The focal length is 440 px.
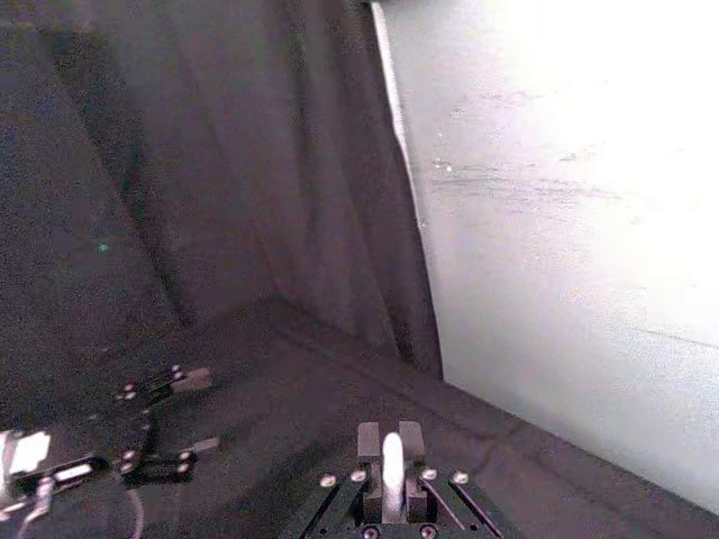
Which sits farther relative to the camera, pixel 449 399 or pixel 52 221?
pixel 52 221

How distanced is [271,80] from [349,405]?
566 mm

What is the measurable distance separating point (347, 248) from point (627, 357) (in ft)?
1.71

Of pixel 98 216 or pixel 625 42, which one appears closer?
pixel 625 42

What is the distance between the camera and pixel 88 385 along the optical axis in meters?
0.71

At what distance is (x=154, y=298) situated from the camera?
31.16 inches

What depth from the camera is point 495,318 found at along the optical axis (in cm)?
83.6

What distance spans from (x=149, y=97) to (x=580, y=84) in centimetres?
63.7

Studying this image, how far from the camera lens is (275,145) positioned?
80.5 centimetres

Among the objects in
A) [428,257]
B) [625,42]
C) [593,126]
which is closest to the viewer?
[625,42]

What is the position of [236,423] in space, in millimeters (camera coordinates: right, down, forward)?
(-149, 187, 535)

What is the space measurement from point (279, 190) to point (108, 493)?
1.799ft

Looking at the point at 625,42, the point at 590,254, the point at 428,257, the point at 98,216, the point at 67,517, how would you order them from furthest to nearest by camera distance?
1. the point at 428,257
2. the point at 98,216
3. the point at 590,254
4. the point at 625,42
5. the point at 67,517

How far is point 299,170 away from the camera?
0.83m

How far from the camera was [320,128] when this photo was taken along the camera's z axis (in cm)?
81.3

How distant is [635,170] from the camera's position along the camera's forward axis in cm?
55.3

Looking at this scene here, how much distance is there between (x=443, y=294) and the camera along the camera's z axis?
92.9cm

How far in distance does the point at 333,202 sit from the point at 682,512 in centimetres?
69.0

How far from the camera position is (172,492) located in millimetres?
454

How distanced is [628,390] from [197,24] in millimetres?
891

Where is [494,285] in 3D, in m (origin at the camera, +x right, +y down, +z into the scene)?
(0.248, 0.028, 0.808)

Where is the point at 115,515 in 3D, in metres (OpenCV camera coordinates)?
(-0.245, 0.247, 0.440)

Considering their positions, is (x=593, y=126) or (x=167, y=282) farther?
(x=167, y=282)
